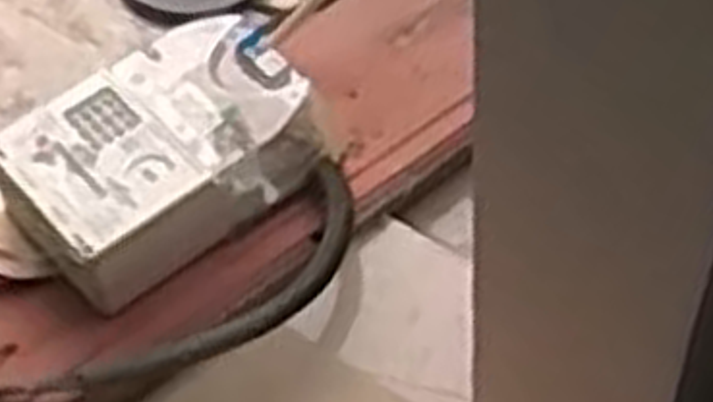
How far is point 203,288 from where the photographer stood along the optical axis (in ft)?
3.560

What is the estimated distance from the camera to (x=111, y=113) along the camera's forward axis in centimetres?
110.0

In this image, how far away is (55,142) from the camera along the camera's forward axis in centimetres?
108.5

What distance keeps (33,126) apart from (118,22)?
218 mm

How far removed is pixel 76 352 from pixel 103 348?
0.063 feet

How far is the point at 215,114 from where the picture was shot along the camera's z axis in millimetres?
1105

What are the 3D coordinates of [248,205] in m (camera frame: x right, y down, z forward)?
(-0.076, 0.003, 1.106)

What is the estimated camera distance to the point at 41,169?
1060mm

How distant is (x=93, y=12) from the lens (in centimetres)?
130.0

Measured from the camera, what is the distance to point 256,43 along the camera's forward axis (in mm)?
1125

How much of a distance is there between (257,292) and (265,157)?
99 mm

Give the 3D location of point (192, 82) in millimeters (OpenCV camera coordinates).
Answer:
(-117, -86, 1118)

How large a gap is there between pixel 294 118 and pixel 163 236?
0.469 ft

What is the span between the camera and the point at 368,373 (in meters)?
1.093

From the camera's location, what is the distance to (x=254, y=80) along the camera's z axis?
1.113m

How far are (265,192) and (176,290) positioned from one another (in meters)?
0.095

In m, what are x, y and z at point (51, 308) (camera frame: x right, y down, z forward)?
(-0.206, 0.073, 1.076)
